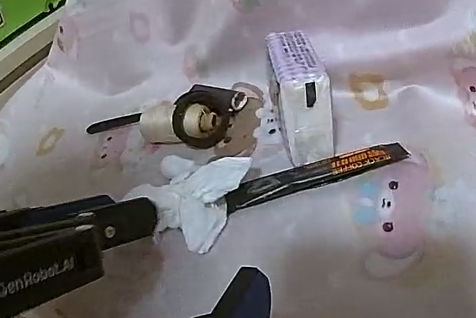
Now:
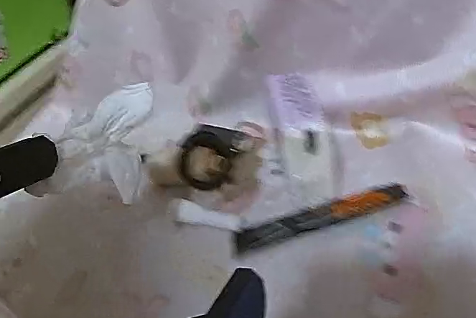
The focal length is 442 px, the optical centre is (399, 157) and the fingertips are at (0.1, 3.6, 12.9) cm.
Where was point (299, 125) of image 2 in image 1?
[300, 78]
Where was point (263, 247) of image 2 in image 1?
[259, 204]
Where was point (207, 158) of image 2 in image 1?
[202, 116]
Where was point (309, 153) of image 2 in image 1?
[310, 108]
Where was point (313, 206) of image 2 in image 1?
[311, 163]
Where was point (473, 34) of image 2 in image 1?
out of view
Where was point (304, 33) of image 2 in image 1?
out of view
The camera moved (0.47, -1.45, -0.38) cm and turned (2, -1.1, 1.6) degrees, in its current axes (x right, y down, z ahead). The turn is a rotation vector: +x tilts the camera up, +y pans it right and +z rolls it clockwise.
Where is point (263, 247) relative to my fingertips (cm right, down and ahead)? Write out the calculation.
Match in image 1: (259, 204)
Lens distortion: too large to triangulate
Depth ≈ 22.6 cm
Right of the camera ≈ -7.3 cm
Down from the camera ≈ 4.8 cm
From the fingertips = (right, down, depth) − fingertips = (-7.3, 4.8, 22.6) − (0.1, 3.6, 12.9) = (-7.4, 1.2, 9.7) cm
Would the fingertips close on that exact spot? no
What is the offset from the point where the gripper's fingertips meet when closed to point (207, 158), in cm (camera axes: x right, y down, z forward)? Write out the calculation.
Match in image 1: (202, 116)
Lens distortion: too large to triangulate
Depth ≈ 26.4 cm
Right of the camera ≈ -12.3 cm
Down from the camera ≈ 0.1 cm
From the fingertips = (right, down, depth) − fingertips = (-12.3, 0.1, 26.4) − (0.1, 3.6, 12.9) = (-12.4, -3.5, 13.5) cm
Would the fingertips close on that exact spot? no
